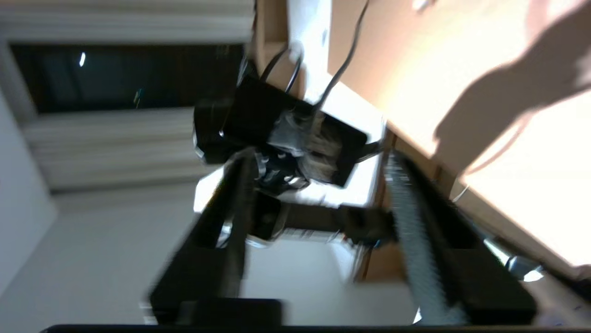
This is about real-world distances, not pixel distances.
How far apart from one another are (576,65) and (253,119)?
15.19 inches

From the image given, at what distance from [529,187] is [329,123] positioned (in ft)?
1.16

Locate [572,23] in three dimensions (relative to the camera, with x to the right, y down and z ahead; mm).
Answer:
(320, -166, 342)

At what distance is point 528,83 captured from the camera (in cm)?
39.7

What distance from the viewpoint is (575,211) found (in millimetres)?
354

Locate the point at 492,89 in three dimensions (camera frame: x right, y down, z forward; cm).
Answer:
(30.2, -11.8, 45.2)

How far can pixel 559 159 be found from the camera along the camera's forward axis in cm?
36.7

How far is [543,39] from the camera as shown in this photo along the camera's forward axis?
1.222 feet

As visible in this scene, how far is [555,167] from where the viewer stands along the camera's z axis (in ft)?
1.22

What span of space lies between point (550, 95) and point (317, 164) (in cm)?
34.6

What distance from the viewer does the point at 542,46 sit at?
0.38 meters

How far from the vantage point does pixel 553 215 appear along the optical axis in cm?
37.8

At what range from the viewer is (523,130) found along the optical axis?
411 mm

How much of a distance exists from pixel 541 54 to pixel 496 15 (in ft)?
0.32

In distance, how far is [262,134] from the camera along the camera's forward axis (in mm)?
225

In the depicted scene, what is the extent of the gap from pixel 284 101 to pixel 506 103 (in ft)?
1.25

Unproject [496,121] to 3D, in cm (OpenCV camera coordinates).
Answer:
(30.6, -6.9, 45.2)

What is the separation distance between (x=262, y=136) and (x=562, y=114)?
380mm
